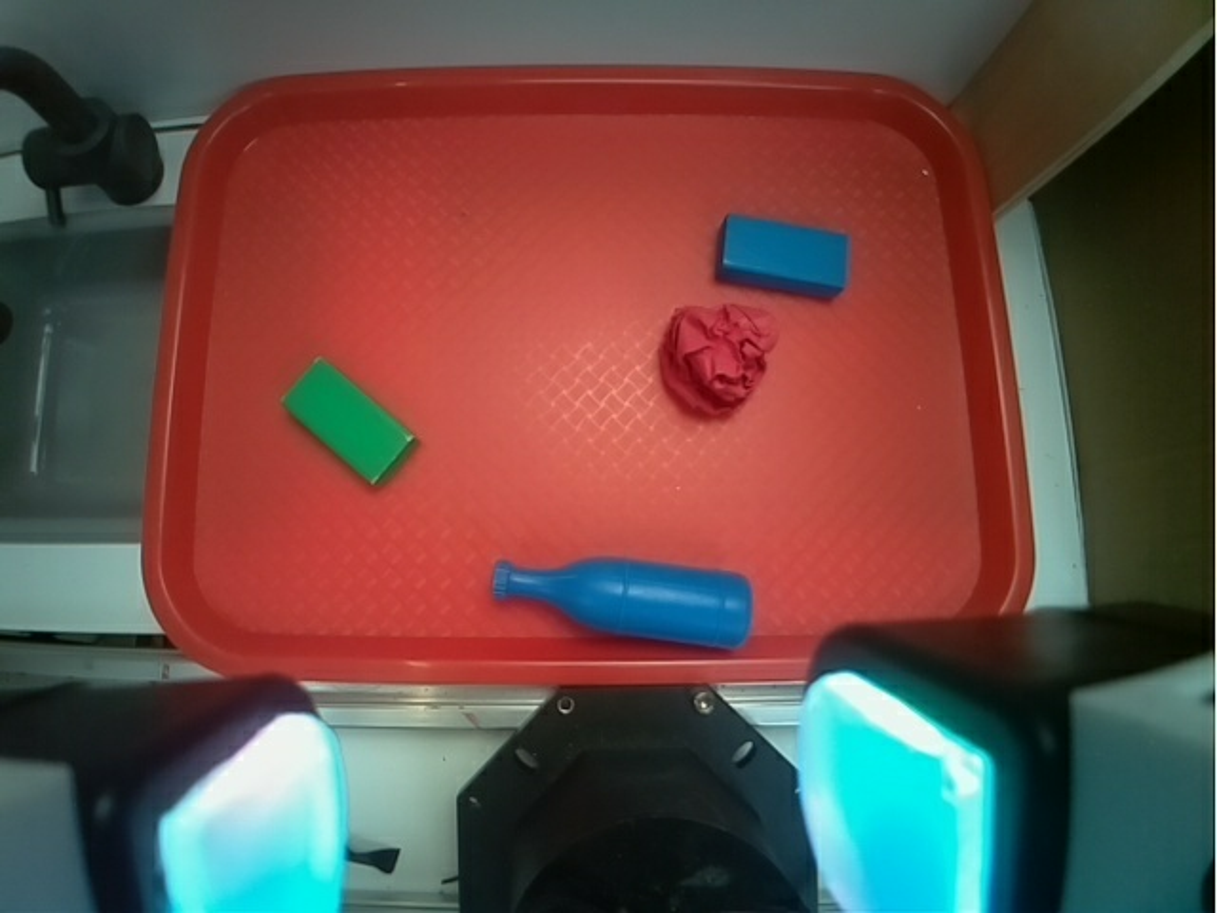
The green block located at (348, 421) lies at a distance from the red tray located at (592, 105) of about 197mm.
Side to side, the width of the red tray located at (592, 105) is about 403mm.
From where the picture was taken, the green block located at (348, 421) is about 283mm away.
